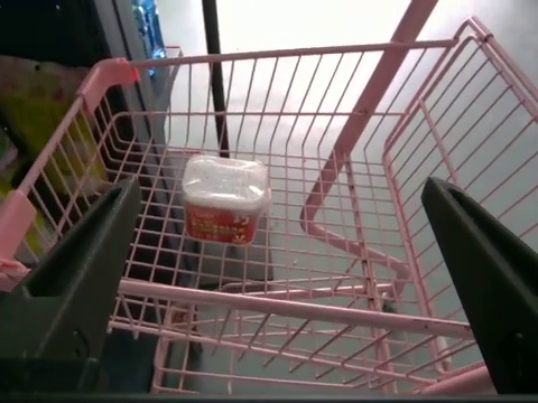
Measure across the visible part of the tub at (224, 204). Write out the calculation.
Actual span ≈ 9.3 cm
Opposite edges: (219, 242), (230, 159)
Apparent span = √((230 - 219)² + (242 - 159)²) = 84 px
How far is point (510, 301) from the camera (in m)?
0.078
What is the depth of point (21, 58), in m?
0.488
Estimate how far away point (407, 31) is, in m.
0.458
